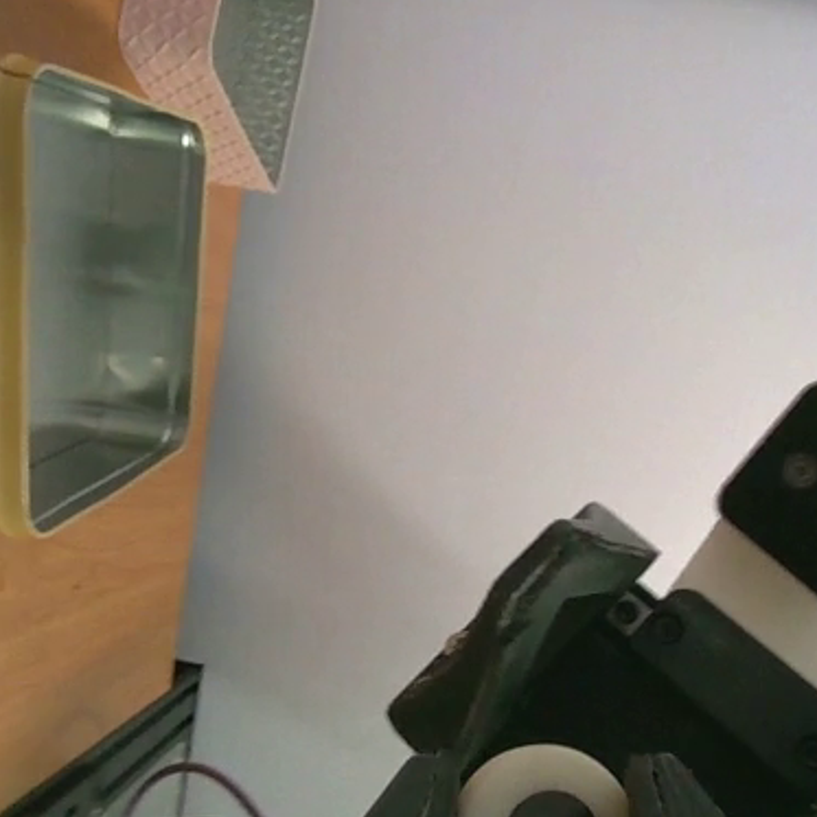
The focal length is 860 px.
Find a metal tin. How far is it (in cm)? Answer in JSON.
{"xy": [88, 390], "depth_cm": 47.7}
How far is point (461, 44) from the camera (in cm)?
77.5
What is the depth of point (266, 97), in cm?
62.6
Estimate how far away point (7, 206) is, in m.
0.295
